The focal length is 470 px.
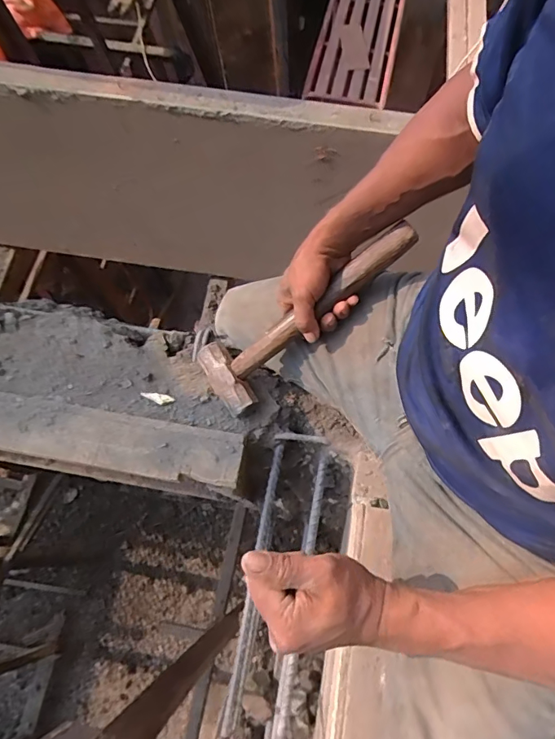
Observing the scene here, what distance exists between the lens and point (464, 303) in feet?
1.016

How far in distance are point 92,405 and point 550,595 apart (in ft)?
1.799

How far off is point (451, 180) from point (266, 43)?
22.63 inches

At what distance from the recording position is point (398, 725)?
44.1 cm

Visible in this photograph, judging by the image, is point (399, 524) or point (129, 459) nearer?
point (399, 524)

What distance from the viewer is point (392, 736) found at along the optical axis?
0.440m

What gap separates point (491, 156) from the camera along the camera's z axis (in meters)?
0.246

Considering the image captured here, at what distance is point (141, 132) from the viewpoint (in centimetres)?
85.4

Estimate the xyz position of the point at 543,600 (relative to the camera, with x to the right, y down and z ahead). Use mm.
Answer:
(195, 168, 330)

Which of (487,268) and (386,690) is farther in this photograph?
(386,690)

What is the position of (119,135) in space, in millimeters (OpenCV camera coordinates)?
(-284, -430, 861)

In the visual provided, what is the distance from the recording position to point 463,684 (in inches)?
16.15

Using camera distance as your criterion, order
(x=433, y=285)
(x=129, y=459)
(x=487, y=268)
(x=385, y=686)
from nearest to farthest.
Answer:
(x=487, y=268) → (x=433, y=285) → (x=385, y=686) → (x=129, y=459)

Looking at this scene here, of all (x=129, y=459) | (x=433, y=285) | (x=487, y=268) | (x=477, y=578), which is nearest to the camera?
(x=487, y=268)

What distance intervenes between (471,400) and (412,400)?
97 millimetres

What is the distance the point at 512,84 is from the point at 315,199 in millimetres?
647

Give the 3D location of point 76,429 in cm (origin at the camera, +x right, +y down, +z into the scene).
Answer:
(-24.7, 7.2, 61.1)

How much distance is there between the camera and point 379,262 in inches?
20.36

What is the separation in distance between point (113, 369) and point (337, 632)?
1.470ft

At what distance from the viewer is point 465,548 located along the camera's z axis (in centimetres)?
43.8

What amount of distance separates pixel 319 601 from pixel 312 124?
701mm

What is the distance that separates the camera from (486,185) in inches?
9.89

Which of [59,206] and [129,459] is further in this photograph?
[59,206]
